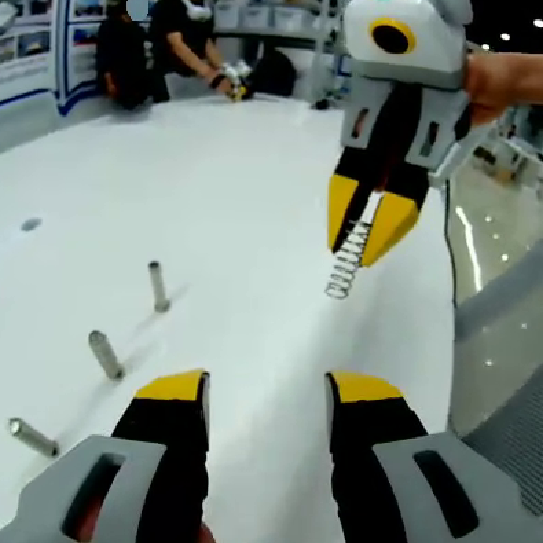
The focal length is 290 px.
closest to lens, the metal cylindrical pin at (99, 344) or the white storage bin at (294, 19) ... The metal cylindrical pin
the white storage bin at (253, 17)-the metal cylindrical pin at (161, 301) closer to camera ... The metal cylindrical pin
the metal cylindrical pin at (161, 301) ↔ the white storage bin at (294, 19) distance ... 250.8 cm
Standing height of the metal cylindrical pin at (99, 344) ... 5.6 cm
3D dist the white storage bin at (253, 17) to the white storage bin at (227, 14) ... 27.6 cm
